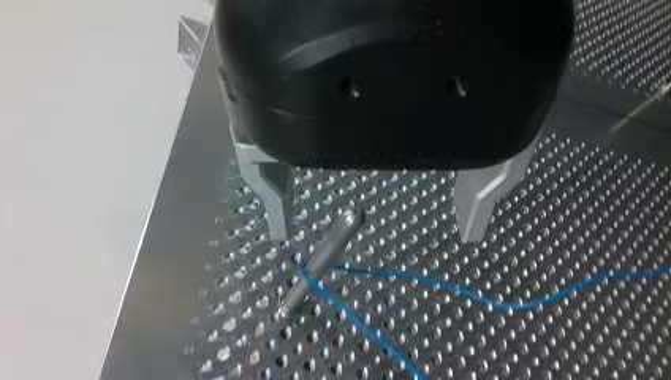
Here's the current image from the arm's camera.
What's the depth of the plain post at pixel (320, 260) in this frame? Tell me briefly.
The distance between the lens and the plain post at pixel (320, 260) is 26.9 centimetres.
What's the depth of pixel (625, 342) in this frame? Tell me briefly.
The distance between the lens and pixel (625, 342) is 43.7 centimetres.
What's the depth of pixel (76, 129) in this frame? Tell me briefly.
The distance between the lens and pixel (76, 129) is 37.9 centimetres.
